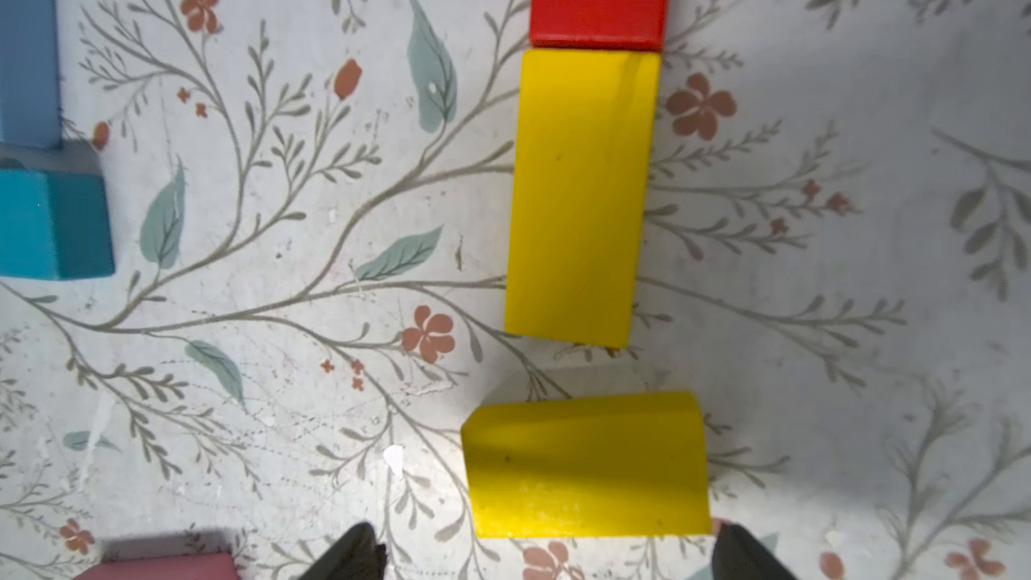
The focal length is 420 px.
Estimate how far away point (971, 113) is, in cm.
9.3
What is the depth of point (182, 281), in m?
0.134
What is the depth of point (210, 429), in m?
0.141
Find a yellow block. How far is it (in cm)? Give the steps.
Location: (587, 93)
Edge pixels: (514, 187), (643, 201)
Apparent span = √((643 - 514)² + (201 - 187)²) = 130 px
Physical span ≈ 3.0 cm
Depth = focal length × physical span / apparent span = 420 × 3.0 / 130 = 9.7 cm
